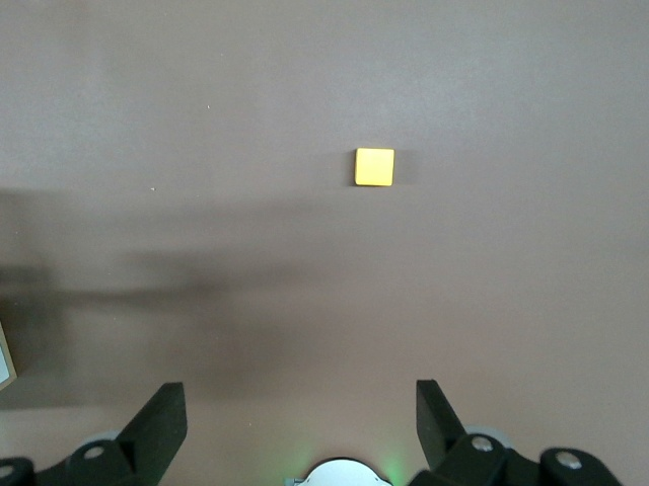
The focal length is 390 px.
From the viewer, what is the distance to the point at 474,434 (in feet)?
0.363

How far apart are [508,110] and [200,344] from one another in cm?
60.9

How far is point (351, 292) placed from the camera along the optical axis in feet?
2.081

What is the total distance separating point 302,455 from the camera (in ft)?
2.338

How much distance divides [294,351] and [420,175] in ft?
1.159

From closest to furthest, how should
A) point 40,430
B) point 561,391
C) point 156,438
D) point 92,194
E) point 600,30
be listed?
point 156,438, point 600,30, point 92,194, point 561,391, point 40,430

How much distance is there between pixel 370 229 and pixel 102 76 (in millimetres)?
456

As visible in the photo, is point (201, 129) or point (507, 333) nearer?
point (201, 129)

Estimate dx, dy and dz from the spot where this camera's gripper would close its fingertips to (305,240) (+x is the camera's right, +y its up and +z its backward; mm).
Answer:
(-23, 66, -453)

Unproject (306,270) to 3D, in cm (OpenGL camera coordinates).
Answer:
(-3.2, -4.2, -62.8)

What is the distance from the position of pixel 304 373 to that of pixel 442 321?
0.814 ft

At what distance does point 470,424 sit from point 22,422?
812 millimetres

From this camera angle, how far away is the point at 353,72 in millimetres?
556

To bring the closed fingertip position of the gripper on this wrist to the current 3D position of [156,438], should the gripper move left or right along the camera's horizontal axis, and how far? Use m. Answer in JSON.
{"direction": "left", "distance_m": 0.043}

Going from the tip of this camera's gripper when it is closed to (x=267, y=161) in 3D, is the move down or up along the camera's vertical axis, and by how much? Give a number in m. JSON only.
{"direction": "up", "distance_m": 0.185}

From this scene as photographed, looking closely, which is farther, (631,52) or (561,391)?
(561,391)

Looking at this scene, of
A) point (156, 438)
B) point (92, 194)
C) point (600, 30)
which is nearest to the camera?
point (156, 438)

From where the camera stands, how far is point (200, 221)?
615mm

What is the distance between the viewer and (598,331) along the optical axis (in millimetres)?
634

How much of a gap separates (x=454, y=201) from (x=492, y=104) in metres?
0.147

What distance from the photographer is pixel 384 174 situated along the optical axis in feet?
1.801

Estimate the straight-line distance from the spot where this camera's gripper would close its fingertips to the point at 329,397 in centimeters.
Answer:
55.8

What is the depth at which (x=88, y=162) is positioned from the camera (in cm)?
59.9

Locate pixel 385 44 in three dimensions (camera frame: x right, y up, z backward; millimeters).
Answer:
(82, 281, -545)

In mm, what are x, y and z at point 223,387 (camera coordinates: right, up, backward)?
(-181, -250, -684)

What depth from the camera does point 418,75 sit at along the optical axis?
0.553 m

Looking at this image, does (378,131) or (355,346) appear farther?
(355,346)
